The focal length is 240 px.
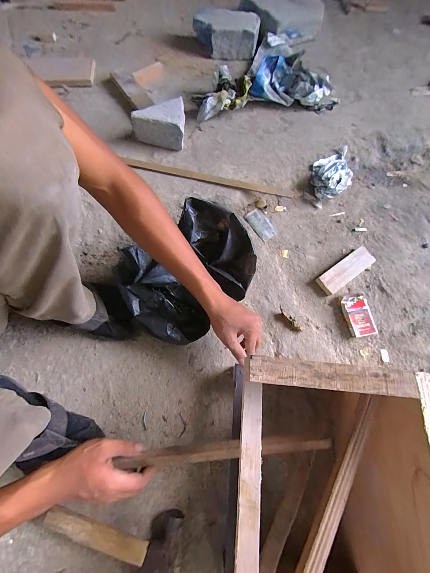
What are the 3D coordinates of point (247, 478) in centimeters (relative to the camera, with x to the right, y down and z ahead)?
(3.9, 23.1, 28.3)

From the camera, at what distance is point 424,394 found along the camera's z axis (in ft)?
0.892

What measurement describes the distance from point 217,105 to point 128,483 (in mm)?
834

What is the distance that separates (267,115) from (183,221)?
20.02 inches

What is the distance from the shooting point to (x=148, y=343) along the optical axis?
50.5cm

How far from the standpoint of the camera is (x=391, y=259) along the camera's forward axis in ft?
1.952

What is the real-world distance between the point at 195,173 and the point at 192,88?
1.228ft

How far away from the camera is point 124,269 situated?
0.489 meters

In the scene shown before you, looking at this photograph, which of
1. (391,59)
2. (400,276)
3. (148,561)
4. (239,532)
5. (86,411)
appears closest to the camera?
(239,532)

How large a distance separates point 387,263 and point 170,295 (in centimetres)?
54.2

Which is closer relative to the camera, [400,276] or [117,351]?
[117,351]

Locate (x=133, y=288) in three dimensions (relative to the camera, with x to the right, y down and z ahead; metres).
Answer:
(-0.157, 0.003, 0.455)

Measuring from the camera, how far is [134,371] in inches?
18.98

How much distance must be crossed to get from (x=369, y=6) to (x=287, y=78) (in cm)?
75.2

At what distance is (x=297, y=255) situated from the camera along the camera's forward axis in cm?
59.8

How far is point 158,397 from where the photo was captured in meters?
0.467

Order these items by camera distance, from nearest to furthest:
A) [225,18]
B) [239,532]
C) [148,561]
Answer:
1. [239,532]
2. [148,561]
3. [225,18]

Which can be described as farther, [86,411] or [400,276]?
[400,276]

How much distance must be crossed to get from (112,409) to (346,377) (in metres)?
0.418

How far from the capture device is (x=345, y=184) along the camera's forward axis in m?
0.631

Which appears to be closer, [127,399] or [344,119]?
[127,399]

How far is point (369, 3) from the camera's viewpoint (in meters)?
1.005

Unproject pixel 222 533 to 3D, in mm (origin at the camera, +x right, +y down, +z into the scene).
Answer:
(13, 414, 394)
